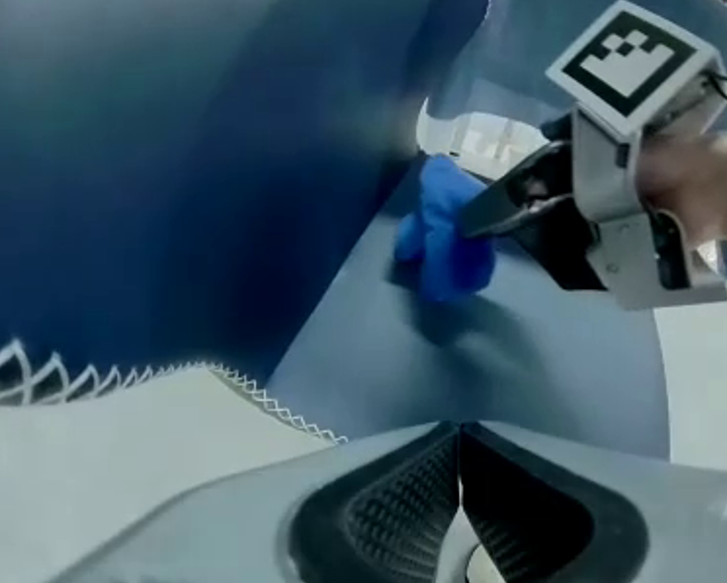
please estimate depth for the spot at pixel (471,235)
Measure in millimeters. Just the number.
204
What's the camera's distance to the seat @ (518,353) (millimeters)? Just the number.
232
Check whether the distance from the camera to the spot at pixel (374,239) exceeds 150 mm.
Yep
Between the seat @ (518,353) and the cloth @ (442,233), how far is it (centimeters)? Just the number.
12.6
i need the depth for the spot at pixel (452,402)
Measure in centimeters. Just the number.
21.4
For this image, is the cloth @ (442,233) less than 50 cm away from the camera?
Yep
